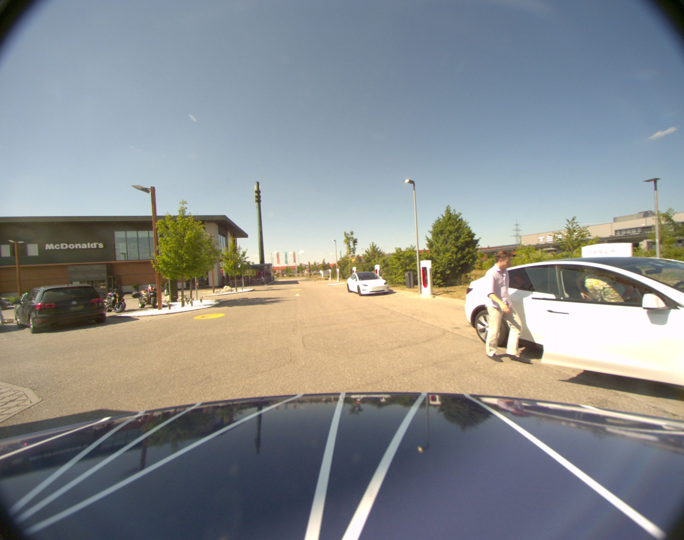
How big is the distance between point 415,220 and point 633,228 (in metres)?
67.1

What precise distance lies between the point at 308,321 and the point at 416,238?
751 cm

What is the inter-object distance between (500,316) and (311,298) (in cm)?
1237

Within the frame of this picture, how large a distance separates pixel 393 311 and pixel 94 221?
118ft

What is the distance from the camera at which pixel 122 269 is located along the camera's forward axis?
97.1 ft

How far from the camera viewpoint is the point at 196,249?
1162 cm

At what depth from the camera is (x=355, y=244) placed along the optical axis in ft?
94.9

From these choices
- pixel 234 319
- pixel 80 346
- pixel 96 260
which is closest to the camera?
pixel 80 346

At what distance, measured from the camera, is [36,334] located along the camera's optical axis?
7851 mm

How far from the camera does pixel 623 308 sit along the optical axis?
3.58 meters

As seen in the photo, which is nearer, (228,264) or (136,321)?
(136,321)

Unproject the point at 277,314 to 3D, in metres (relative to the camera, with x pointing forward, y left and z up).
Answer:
(9.87, 2.69, -1.71)

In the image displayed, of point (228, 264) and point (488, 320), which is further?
point (228, 264)

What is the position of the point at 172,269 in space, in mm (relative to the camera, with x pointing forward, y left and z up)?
(11079, 7860, 127)

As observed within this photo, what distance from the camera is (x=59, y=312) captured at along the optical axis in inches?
313

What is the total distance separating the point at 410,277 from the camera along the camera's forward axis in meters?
15.2

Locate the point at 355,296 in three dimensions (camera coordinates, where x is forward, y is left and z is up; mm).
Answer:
(15822, -813, -1562)

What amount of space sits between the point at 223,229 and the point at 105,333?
31.1m

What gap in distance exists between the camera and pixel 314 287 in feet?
80.8

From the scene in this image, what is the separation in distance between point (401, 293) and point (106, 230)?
35.9m

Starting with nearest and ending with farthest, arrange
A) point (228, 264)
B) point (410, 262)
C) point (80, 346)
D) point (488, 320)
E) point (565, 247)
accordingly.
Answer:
point (488, 320)
point (80, 346)
point (410, 262)
point (228, 264)
point (565, 247)

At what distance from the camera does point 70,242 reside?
28.4 m

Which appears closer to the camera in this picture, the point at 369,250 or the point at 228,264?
the point at 228,264
